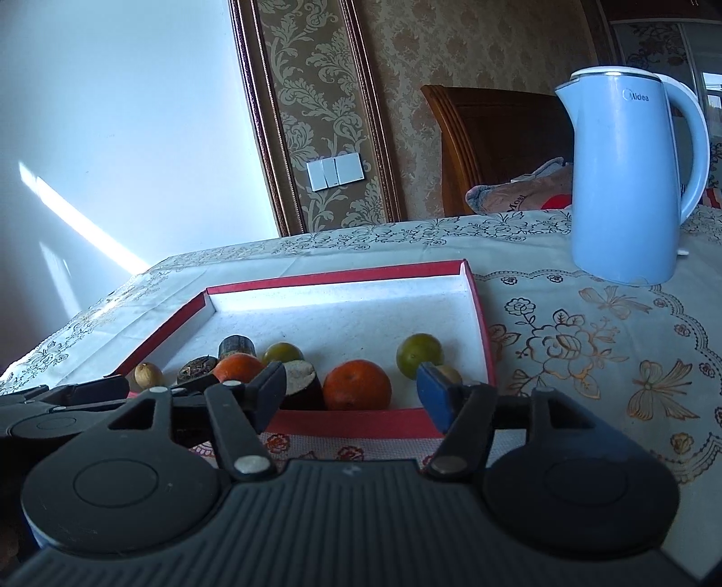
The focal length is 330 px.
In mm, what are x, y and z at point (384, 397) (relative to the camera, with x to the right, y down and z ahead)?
(22, 70, 203)

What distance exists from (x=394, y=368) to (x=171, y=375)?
0.724 ft

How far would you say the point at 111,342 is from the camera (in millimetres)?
397

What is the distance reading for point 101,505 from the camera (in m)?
0.04

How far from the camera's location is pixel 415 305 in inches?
12.80

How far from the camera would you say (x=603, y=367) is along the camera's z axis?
18.8 centimetres

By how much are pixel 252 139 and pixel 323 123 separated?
222 millimetres

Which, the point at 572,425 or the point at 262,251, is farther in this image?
the point at 262,251

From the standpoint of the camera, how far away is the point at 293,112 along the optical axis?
88.6cm

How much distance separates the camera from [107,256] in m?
0.83

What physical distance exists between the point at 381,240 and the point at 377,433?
1.342ft

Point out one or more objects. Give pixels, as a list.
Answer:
- lime (419, 355)
- light blue kettle (631, 181)

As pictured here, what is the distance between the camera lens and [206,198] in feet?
2.98

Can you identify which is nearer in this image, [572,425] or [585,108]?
[572,425]

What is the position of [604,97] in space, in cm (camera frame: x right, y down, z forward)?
(25.7, -19.0, 22.6)

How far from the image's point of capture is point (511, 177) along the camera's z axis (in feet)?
3.93

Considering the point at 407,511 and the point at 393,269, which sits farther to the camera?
the point at 393,269

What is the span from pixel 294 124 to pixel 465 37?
0.93 m
